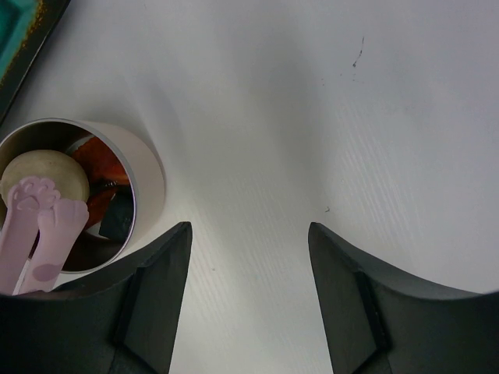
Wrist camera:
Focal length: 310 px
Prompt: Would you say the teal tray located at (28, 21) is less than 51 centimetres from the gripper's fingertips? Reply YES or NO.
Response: YES.

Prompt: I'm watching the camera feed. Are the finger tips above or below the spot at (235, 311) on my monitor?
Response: Above.

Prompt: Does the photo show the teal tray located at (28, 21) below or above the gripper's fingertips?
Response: Above.

